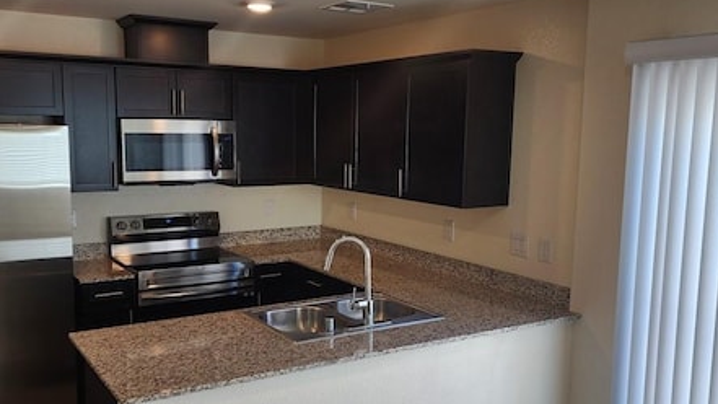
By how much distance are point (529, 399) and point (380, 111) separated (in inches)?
66.1

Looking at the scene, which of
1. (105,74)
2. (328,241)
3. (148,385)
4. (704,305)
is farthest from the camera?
(328,241)

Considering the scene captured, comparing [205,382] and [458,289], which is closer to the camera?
[205,382]

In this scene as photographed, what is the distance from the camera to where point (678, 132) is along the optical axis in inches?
106

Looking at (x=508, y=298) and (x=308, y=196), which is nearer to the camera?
(x=508, y=298)

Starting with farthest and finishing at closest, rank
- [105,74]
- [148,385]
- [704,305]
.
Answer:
[105,74], [704,305], [148,385]

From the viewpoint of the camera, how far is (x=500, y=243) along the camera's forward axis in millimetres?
3619

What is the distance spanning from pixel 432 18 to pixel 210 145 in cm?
151

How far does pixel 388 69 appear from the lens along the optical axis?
3760 millimetres

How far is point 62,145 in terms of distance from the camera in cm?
352

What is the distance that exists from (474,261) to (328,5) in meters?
1.54

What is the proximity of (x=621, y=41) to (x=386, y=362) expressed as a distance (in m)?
1.61

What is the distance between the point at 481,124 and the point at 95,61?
84.1 inches

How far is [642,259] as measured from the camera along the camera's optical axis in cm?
286

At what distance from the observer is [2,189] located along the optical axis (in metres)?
3.38

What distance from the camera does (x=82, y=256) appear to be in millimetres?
4220

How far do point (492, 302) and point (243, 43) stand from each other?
7.98 feet

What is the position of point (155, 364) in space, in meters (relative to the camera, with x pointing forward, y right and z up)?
(2.39, -0.71, -0.56)

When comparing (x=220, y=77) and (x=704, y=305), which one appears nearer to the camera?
(x=704, y=305)

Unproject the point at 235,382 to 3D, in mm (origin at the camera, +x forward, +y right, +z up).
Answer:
(2298, -412, -598)

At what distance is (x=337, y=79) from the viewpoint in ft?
13.9

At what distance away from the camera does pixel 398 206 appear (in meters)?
4.33

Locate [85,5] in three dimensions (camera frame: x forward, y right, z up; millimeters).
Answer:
(3664, -1430, 1024)
